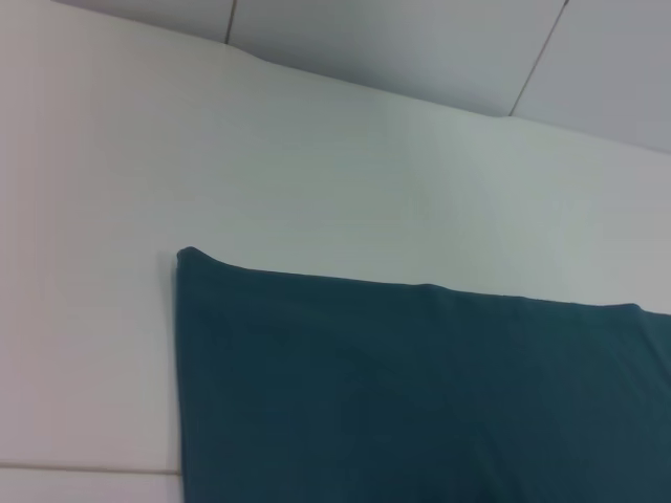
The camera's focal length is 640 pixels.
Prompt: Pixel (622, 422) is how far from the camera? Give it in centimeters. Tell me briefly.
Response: In camera coordinates, pixel (622, 422) has a depth of 40.9 centimeters.

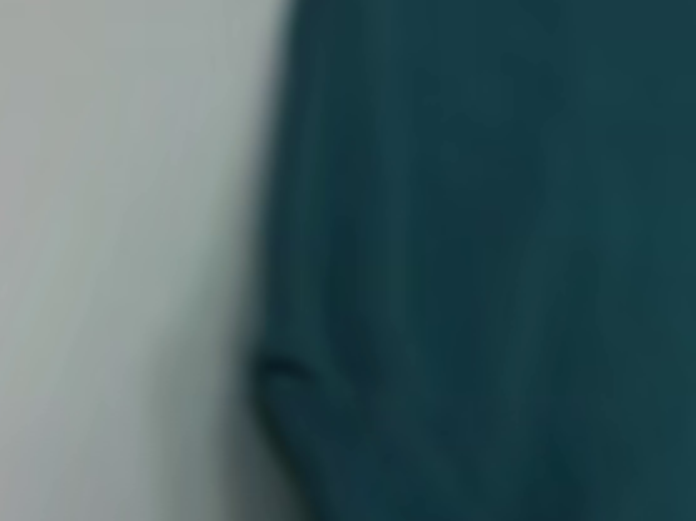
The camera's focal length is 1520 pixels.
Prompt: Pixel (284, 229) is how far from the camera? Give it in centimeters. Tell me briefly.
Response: In camera coordinates, pixel (284, 229) has a depth of 25.0 centimeters.

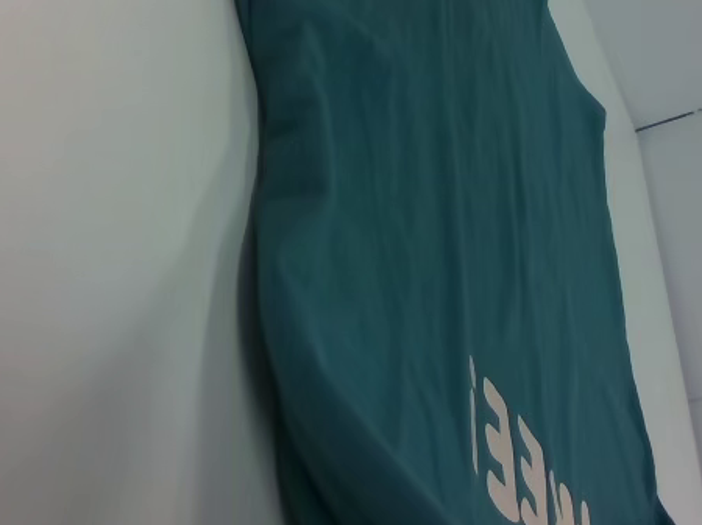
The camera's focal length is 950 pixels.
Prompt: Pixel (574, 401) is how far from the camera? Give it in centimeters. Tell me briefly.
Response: In camera coordinates, pixel (574, 401) has a depth of 52.3 centimeters.

